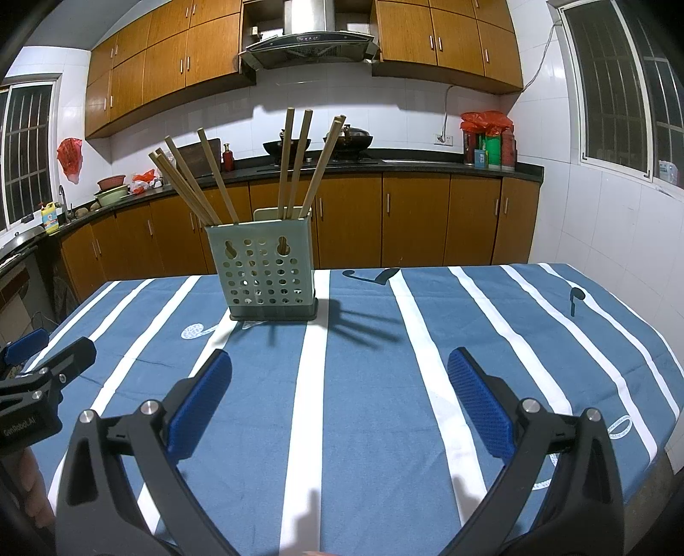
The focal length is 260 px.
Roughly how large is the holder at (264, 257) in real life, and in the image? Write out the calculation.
Actual span ~ 15.6 cm
Edge pixels: (257, 209), (265, 320)
Span in the image = sqrt((265 - 257)**2 + (320 - 209)**2) = 111 px
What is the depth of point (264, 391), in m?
0.25
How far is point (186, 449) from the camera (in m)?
0.06
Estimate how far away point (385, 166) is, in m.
1.35
